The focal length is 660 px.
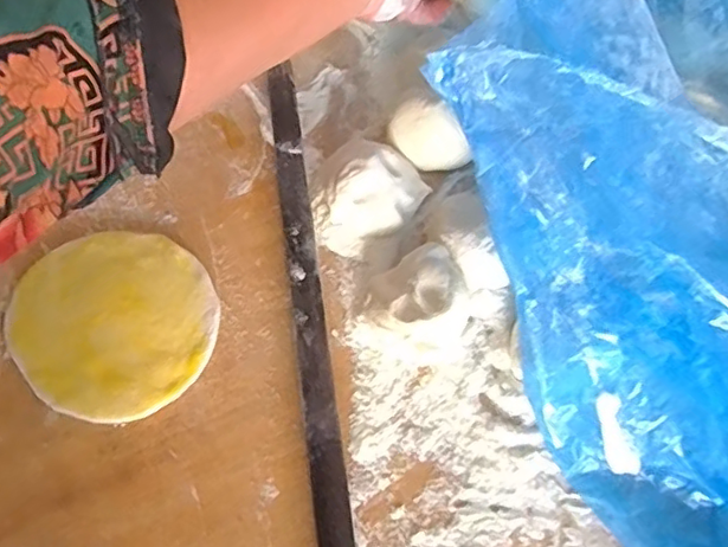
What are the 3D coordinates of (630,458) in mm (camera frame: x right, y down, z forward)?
(161, 113, 434)

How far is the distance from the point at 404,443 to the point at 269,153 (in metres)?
0.226

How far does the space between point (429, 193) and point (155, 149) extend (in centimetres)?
24.5

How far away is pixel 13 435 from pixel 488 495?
29.1 cm

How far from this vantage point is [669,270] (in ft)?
1.274

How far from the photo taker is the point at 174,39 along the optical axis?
0.270 meters

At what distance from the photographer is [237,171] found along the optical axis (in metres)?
0.475

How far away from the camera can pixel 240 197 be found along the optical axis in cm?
46.8

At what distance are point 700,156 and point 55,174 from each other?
343 mm

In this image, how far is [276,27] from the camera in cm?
32.8

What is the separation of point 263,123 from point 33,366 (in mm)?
235

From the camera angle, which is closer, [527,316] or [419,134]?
[527,316]

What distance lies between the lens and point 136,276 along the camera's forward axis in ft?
1.384

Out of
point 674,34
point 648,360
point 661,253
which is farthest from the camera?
point 674,34

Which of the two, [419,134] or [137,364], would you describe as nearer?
[137,364]

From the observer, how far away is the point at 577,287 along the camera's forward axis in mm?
415

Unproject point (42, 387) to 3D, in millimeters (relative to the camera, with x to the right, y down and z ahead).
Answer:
(-201, 71, 394)

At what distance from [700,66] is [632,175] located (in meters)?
0.222

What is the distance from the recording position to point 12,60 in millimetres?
227

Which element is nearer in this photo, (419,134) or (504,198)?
(504,198)

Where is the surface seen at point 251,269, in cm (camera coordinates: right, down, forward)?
(-7.8, -0.3, 44.9)

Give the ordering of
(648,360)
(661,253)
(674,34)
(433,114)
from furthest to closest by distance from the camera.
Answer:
1. (674,34)
2. (433,114)
3. (648,360)
4. (661,253)

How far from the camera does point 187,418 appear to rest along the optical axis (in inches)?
15.95
